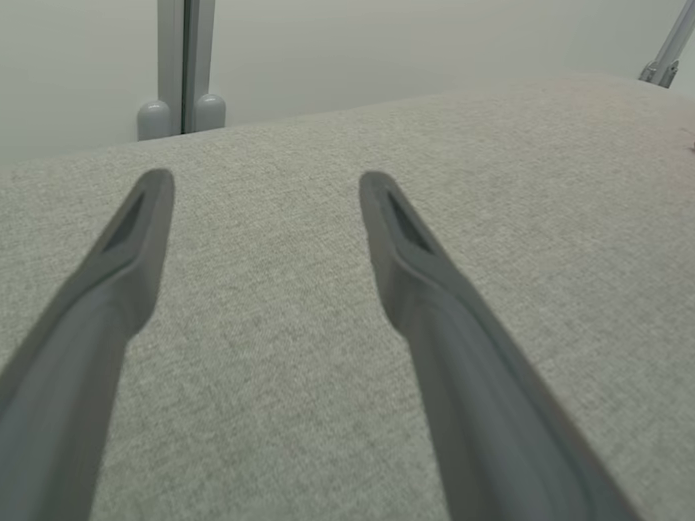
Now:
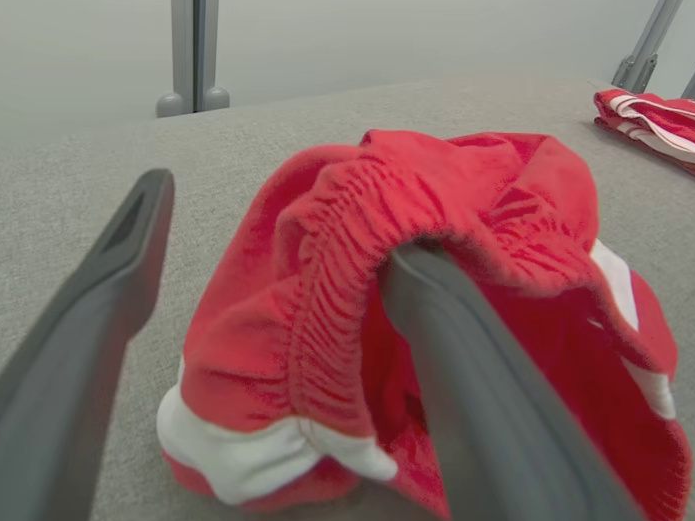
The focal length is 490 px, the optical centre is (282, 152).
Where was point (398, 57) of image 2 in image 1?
[419, 61]
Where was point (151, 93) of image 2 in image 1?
[132, 101]
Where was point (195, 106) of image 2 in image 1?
[184, 117]
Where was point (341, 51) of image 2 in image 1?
[357, 53]
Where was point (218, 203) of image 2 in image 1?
[263, 304]
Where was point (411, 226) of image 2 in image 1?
moved
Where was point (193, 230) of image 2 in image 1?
[228, 368]
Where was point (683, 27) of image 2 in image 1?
out of view
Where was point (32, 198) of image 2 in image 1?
out of view
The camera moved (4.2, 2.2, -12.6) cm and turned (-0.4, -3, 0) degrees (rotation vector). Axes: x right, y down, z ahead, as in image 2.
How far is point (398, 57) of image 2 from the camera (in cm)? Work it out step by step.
Same point in image 1: (419, 61)
Lens distortion: small
Corrected for the turn = (419, 61) rotated by (0.4, 3, 0) degrees = (447, 56)
Shift in x = 447 − 398 = 49 px
Pixels from centre = 447 − 282 = 165 px
Depth = (focal length × move right − pixels from centre × move ahead) / shift = (490 × 4.2 − 165 × (-12.6)) / 49 = (2058 − (-2079)) / 49 = 4137 / 49 = 84.4 cm
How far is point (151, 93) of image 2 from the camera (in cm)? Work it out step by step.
Same point in image 1: (132, 101)
Lens distortion: small
Corrected for the turn = (132, 101) rotated by (0.4, 3, 0) degrees = (160, 98)
Shift in x = 160 − 151 = 9 px, too small to triangulate
Estimated depth ≈ 68.2 cm
